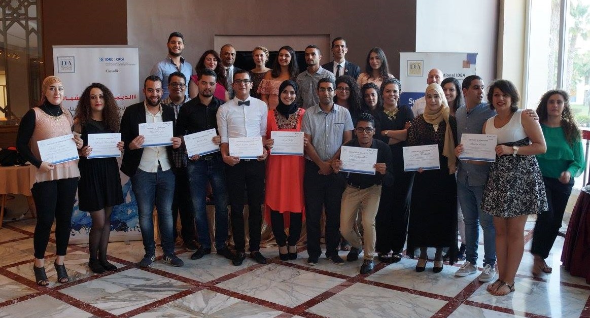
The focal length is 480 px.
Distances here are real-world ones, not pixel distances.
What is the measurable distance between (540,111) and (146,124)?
3197 millimetres

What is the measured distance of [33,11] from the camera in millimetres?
7340

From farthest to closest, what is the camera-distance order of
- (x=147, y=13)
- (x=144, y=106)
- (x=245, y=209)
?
(x=147, y=13)
(x=245, y=209)
(x=144, y=106)

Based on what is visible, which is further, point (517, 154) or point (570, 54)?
point (570, 54)

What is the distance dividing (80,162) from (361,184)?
227 centimetres

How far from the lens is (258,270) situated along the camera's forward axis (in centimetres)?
411

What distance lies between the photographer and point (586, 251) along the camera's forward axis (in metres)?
3.91

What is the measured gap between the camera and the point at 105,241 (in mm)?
4117

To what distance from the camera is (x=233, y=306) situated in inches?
132

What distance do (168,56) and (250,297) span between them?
2.87 m

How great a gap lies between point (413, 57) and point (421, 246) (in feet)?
9.34

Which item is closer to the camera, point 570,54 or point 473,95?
point 473,95

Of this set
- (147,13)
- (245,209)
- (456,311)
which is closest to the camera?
(456,311)

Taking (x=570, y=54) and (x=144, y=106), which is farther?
(x=570, y=54)

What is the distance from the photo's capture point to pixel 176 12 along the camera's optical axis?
20.8 feet

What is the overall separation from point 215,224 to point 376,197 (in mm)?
1473

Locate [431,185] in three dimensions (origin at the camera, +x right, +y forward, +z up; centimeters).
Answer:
(110, 389, -21)

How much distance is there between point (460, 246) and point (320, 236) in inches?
52.5

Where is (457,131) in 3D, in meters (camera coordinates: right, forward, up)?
(1.29, 3.84, 0.22)

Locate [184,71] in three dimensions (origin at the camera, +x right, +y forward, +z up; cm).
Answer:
(-118, 520, 94)

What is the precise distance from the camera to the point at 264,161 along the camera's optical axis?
4215mm

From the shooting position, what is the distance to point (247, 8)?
21.3 ft

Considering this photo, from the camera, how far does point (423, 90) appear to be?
19.9 feet
